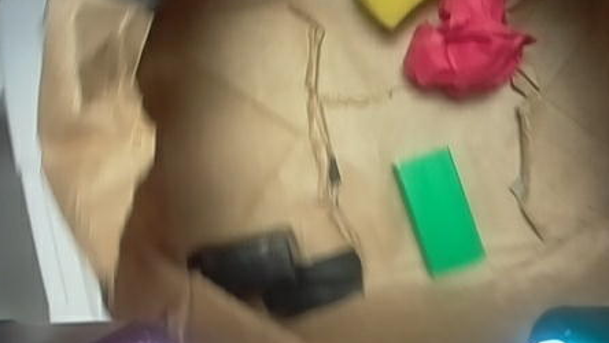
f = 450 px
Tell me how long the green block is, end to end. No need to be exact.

6 centimetres

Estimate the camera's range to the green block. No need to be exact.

23 centimetres

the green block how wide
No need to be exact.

3 centimetres

